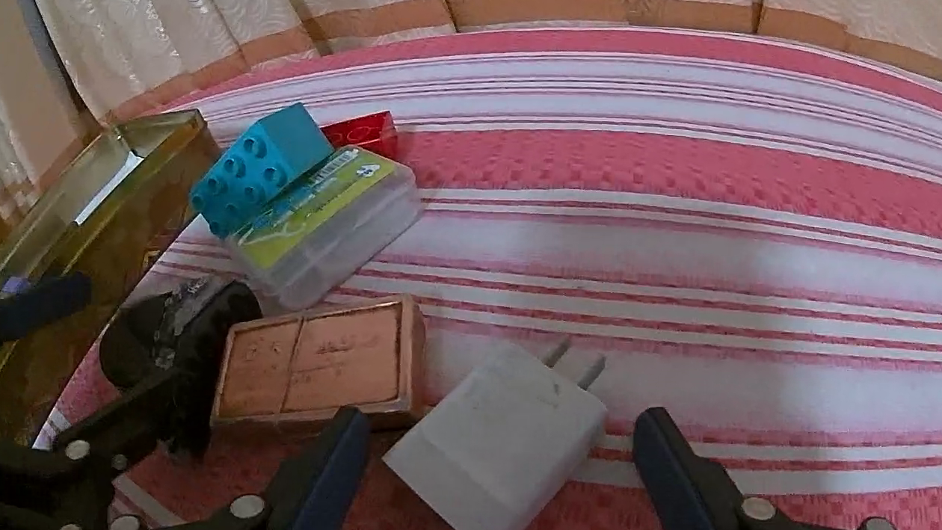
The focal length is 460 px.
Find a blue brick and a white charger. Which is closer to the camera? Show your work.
Blue brick: at (261, 166), depth: about 17.2 cm
White charger: at (499, 448), depth: about 10.5 cm
Comparison: 10.5 < 17.2
Answer: white charger
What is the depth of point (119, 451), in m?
0.087
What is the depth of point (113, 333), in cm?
12.3
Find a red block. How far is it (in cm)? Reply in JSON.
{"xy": [362, 131], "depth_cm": 21.9}
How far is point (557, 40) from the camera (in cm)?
31.3
